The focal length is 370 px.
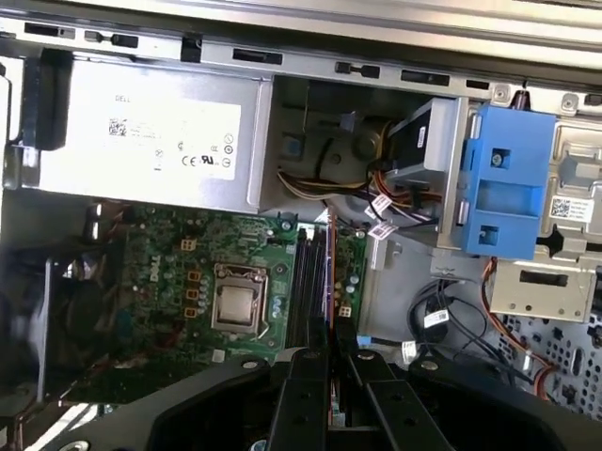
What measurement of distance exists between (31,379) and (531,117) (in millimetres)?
337

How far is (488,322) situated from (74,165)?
0.385 m

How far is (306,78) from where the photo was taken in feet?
0.675

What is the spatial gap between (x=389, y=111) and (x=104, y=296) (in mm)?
283

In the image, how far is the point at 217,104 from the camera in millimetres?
211

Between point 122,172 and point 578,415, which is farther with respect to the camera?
point 122,172

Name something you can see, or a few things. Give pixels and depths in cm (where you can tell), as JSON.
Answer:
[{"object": "processor socket", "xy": [236, 304], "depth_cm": 36.1}, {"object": "ram", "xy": [329, 283]}]

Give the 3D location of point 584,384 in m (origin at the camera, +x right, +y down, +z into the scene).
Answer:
(0.205, 0.112, 0.266)

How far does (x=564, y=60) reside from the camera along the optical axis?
19.7 centimetres

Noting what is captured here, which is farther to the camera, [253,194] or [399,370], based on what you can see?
[253,194]

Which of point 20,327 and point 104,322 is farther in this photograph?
point 104,322

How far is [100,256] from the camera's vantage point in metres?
0.279

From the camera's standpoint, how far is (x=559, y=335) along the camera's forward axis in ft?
0.975

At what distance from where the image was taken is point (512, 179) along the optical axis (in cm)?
20.4

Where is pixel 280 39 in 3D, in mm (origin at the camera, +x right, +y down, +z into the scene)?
(-11, -101, 196)

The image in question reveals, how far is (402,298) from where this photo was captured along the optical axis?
0.384 meters

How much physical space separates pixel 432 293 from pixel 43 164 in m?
0.337

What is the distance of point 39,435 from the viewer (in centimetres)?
27.7
